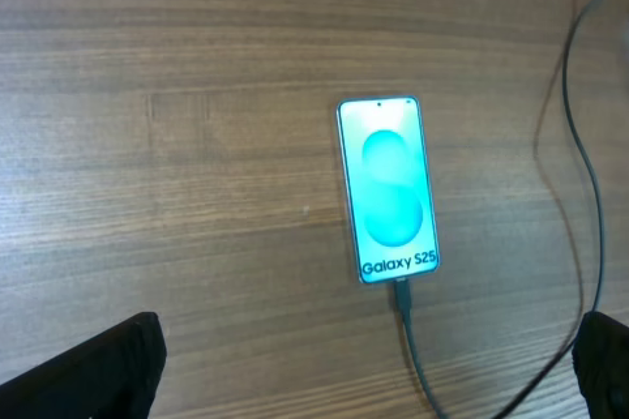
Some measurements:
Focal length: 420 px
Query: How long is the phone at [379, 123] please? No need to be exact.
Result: 0.14 m end to end.
